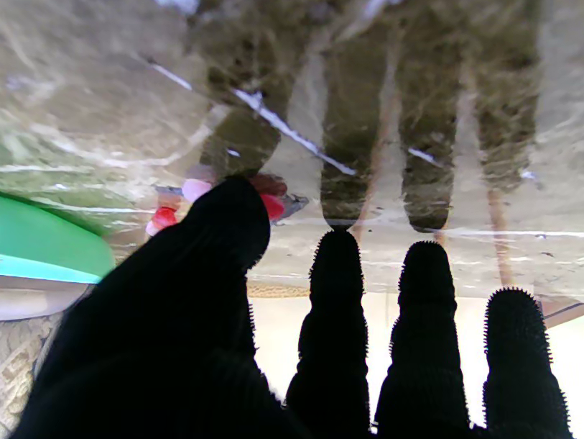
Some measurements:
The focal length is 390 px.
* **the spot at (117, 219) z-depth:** 18 cm.
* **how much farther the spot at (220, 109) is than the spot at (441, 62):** 2 cm.
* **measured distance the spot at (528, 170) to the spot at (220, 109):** 7 cm.
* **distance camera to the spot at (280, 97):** 7 cm.
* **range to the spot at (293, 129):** 8 cm.
